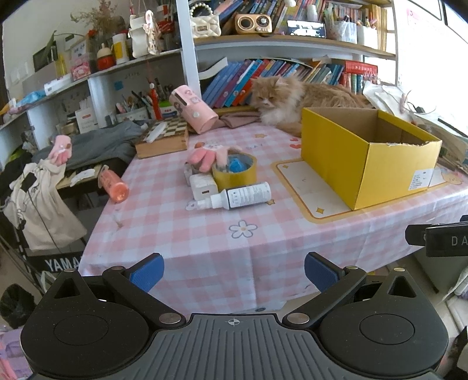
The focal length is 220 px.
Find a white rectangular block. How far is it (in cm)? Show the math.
Pixel: (202, 185)
Opposite edges: (191, 189), (215, 182)
Span in the image = sqrt((215 - 191)^2 + (189 - 182)^2) = 25 px
True span: about 4.2 cm
Distance = focal length * true span / span in the image = 220 * 4.2 / 25 = 37.0 cm
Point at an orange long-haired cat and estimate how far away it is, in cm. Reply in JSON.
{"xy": [292, 99], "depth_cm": 63.6}
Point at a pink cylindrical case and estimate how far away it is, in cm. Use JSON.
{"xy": [193, 110], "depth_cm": 61.9}
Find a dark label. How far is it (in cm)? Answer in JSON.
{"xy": [237, 196], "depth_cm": 33.5}
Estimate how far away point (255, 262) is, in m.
0.303
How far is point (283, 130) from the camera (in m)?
0.643
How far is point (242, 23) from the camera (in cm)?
57.5
